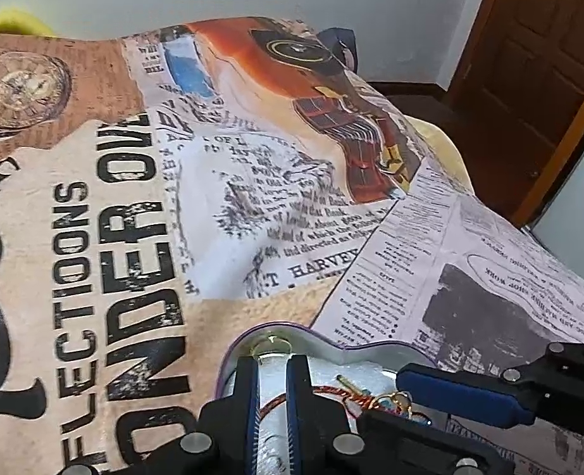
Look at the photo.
Is the spot at pixel 351,75 at a shallower depth than the spot at pixel 2,174? Yes or no? Answer: no
Estimate how far from the lens the spot at pixel 312,426 is. Round it. Answer: 3 in
Measure the spot at pixel 335,61 to the spot at pixel 560,40, straight line. Round it. Answer: 58 in
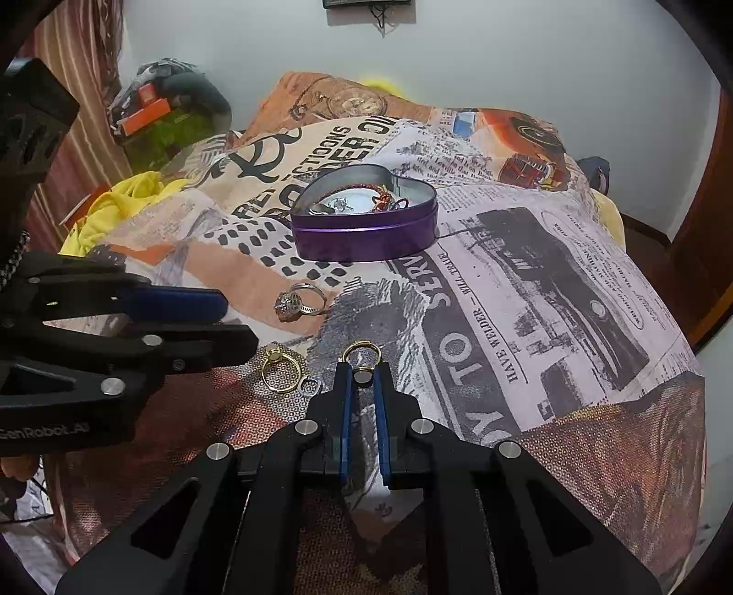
Is the spot at pixel 491,186 at a shallower depth than the spot at pixel 202,153? Yes or no? Answer: yes
Estimate how far from the lens the spot at pixel 418,90 is. Round it. Answer: 41 in
Measure the spot at pixel 202,153 to the spot at pixel 491,186, straight line. Round it. Answer: 42 in
